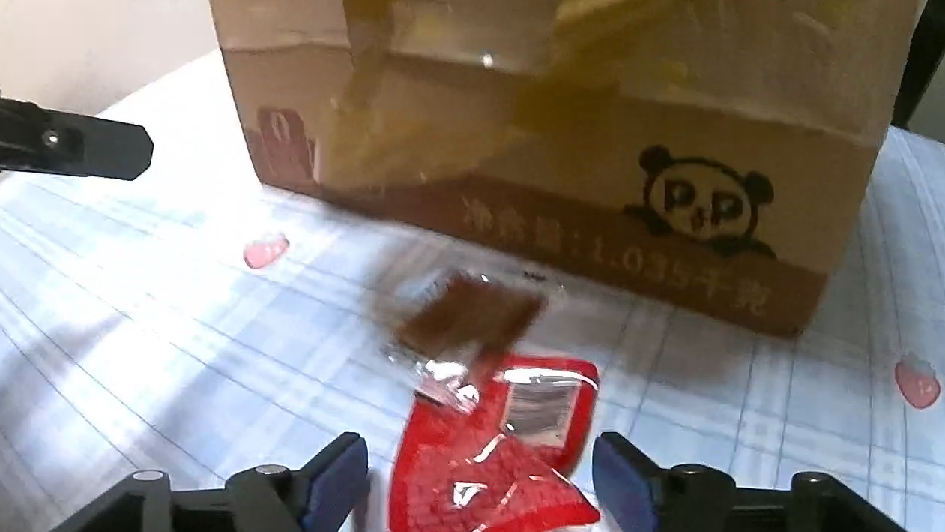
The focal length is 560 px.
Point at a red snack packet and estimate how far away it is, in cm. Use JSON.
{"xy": [479, 483], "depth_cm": 12.7}
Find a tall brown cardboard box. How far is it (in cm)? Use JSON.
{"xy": [603, 43], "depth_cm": 15.3}
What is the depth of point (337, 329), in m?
0.215
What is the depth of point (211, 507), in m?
0.081
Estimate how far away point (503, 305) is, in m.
0.217
